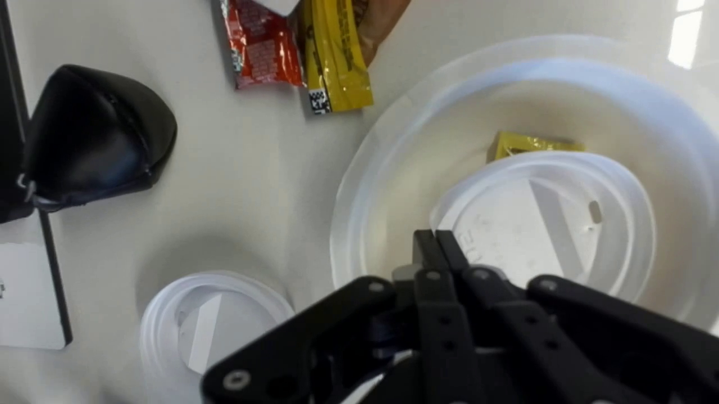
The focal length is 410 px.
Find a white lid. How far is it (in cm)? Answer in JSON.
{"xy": [505, 229], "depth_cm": 19.9}
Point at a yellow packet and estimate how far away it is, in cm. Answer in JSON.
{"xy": [531, 143], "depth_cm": 18.7}
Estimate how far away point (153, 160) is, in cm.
18.9
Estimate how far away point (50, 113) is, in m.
0.167
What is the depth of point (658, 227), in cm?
18.6
